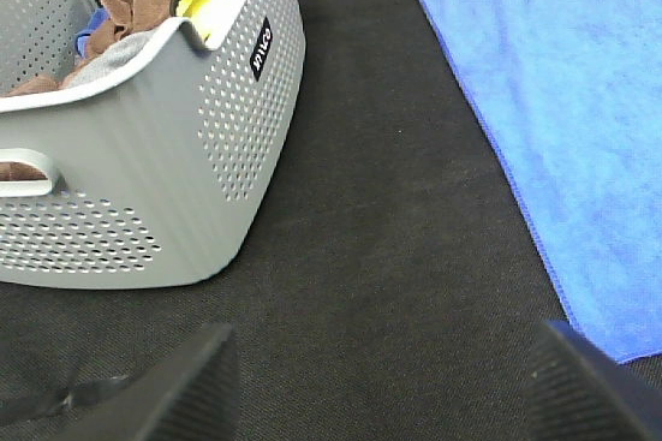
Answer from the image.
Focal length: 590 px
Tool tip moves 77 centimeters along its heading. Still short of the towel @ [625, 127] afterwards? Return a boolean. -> false
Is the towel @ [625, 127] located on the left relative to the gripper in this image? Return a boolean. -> false
